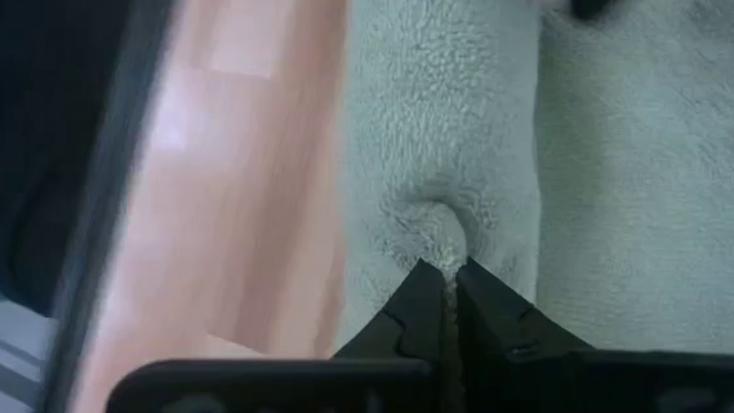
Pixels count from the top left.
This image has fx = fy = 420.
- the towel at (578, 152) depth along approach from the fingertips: 3.5 cm
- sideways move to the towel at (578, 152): Right by 4.8 cm
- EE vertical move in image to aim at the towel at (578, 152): Up
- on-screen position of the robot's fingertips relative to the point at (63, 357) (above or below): Above
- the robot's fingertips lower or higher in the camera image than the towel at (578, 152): Lower
